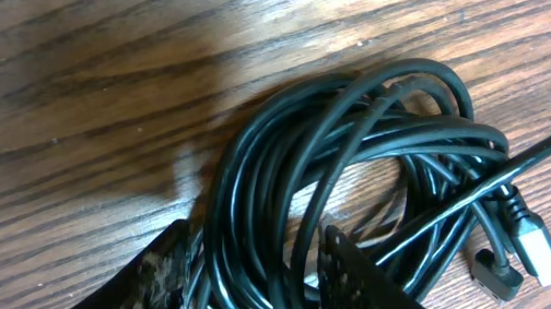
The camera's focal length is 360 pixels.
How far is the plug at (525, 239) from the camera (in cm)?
12.0
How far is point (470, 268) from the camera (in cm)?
15.0
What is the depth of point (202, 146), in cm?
10.6
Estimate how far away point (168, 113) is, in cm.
10.0
